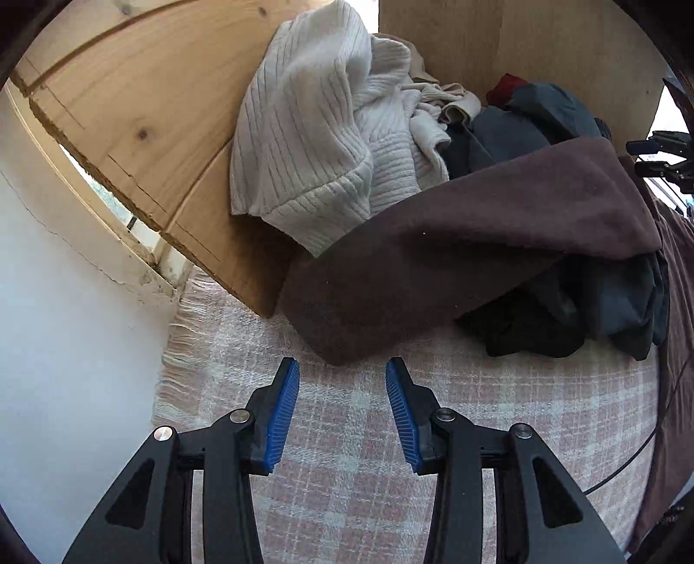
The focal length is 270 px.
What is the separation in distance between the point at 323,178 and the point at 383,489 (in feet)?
0.692

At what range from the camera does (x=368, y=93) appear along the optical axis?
4.80 inches

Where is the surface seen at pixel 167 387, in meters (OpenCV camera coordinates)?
(-0.144, 0.076, 0.174)

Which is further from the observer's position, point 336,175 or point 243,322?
point 243,322

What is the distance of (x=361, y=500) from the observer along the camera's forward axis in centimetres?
15.9

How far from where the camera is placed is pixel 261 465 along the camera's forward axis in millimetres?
61

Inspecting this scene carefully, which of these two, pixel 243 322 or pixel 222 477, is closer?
pixel 222 477

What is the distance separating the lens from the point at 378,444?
178 mm

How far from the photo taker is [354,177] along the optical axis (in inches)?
4.52

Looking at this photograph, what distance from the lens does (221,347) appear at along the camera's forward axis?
0.200m

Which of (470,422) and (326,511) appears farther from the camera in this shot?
(326,511)

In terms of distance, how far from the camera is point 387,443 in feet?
0.583

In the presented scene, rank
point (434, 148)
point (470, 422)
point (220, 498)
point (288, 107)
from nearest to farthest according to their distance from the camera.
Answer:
point (220, 498) → point (470, 422) → point (288, 107) → point (434, 148)

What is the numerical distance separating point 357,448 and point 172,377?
15.8 centimetres

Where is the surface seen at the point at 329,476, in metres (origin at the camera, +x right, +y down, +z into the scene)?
(-0.011, 0.138, 0.168)

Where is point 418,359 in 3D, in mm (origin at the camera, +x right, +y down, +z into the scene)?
(56, 49, 190)

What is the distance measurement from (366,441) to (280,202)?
0.566ft

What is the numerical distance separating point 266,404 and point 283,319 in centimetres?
13.4

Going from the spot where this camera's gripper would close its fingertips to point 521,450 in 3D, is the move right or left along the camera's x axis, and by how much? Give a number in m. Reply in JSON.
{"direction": "right", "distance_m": 0.051}

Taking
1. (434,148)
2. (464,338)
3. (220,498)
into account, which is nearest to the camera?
(220,498)

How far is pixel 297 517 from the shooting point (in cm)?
15.3

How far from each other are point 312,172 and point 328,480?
0.672 feet

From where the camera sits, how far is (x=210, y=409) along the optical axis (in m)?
0.179

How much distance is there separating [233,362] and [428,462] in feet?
0.577

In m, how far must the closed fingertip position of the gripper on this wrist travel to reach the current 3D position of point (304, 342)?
0.084

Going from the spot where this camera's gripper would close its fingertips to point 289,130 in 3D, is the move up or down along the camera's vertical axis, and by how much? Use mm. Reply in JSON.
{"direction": "up", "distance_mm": 112}

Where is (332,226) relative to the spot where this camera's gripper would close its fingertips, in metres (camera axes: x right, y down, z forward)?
(-0.006, -0.069, 0.002)
